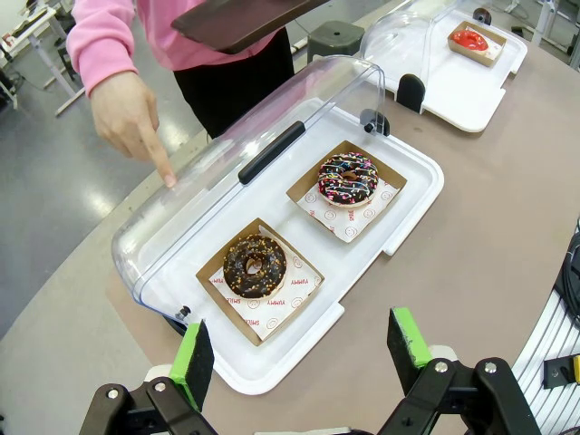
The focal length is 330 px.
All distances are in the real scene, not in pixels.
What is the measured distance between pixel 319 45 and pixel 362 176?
137.8 cm

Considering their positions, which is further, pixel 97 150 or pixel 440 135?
pixel 97 150

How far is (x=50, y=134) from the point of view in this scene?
222.7 centimetres

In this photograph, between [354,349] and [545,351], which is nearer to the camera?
[354,349]

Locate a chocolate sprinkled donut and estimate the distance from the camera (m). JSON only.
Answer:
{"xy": [347, 178], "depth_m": 0.491}

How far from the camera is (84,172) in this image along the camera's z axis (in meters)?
1.929

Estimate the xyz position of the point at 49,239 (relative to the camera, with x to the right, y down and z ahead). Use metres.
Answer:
(-1.547, 0.115, 1.713)

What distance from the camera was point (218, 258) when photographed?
0.479 meters

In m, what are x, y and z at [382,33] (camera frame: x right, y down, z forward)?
(0.171, -0.344, 0.517)

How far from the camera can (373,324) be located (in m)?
0.428

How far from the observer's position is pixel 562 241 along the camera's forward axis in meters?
0.425

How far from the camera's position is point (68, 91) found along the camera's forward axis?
2360mm

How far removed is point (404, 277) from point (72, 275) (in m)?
1.806

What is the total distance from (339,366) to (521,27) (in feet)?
11.087

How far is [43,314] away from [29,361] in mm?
310

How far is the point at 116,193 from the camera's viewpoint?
179.6 cm

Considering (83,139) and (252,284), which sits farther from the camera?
(83,139)

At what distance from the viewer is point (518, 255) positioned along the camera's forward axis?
1.419ft
